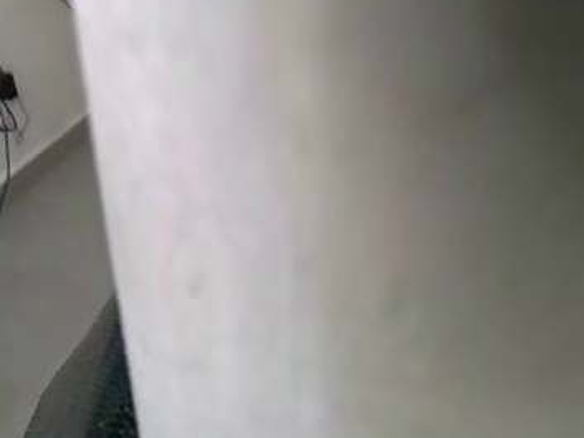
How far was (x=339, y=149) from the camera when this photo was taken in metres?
0.050

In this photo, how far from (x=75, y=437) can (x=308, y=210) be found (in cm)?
3.5

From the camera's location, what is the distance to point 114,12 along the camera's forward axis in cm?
5.2

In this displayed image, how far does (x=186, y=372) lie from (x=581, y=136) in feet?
0.128

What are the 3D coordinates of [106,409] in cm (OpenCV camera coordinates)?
(-1.9, 1.9, 6.9)

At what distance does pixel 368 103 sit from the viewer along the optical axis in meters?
0.048

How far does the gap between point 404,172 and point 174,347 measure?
0.027 metres

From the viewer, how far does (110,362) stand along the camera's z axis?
73 millimetres

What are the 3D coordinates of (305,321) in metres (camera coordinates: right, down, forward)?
(0.001, 0.008, 0.056)

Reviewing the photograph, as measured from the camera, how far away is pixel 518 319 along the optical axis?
2.13 inches

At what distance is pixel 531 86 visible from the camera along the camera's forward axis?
1.83 inches

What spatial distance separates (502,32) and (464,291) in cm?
2.0

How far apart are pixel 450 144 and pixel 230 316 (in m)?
0.023

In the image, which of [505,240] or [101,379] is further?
[101,379]

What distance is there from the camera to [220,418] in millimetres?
62

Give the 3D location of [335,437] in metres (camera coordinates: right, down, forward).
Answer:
(0.004, 0.019, 0.059)

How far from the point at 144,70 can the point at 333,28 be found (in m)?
0.016

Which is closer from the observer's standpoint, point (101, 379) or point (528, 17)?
point (528, 17)

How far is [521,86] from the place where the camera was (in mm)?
47

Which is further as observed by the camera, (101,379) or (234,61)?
(101,379)

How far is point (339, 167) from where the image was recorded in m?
0.050
